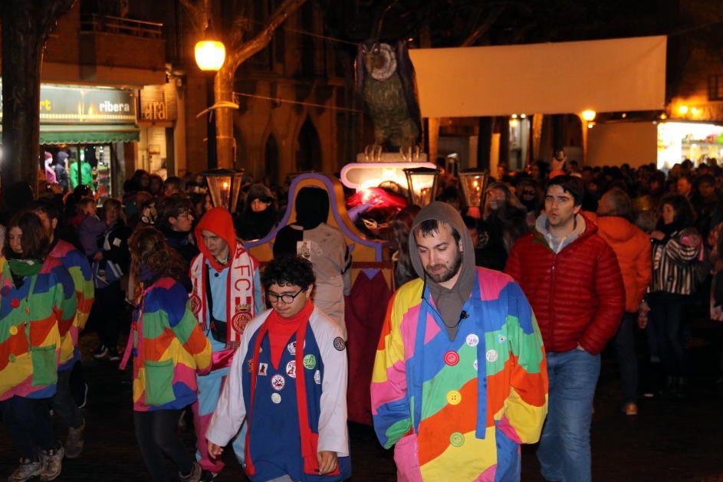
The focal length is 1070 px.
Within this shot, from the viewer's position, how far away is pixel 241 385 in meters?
5.03

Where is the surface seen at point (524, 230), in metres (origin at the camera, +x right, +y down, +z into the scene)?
(1.39, -0.09, 9.08)

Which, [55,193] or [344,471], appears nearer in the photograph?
[344,471]

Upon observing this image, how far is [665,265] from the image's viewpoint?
9.63 m

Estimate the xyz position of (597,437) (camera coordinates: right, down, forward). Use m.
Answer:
(1.86, 1.54, 8.40)

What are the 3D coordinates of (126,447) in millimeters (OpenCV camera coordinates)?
(-1832, 1606, 8288)

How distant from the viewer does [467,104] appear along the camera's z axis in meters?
15.6

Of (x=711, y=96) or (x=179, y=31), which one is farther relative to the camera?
(x=711, y=96)

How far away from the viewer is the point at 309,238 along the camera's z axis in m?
7.52

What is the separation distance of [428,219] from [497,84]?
11.6 metres

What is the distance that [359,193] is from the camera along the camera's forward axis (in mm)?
11915

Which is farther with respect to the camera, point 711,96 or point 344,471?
point 711,96

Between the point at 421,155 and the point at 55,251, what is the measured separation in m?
5.88

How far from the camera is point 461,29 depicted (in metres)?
30.2

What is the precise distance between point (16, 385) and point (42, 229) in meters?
1.03

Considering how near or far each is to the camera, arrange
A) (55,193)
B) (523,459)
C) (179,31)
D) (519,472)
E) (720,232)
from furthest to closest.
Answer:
(179,31)
(55,193)
(720,232)
(523,459)
(519,472)

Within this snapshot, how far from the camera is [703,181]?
15237 mm

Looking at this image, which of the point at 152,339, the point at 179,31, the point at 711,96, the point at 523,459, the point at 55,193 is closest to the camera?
the point at 152,339

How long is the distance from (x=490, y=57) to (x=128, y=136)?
12.6m

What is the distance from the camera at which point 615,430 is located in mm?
8624

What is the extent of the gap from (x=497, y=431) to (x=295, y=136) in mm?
32274

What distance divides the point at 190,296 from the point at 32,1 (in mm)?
7201

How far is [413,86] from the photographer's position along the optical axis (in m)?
12.3
